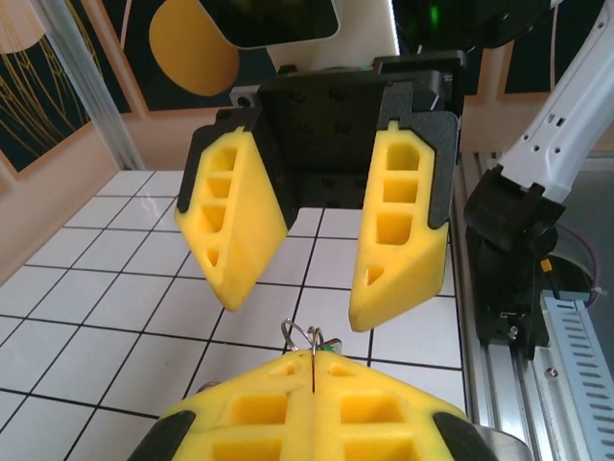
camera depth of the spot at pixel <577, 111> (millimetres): 343
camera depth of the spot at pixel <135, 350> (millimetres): 484
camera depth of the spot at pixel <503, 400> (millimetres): 375
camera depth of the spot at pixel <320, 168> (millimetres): 175
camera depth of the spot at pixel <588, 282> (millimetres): 461
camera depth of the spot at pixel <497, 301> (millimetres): 445
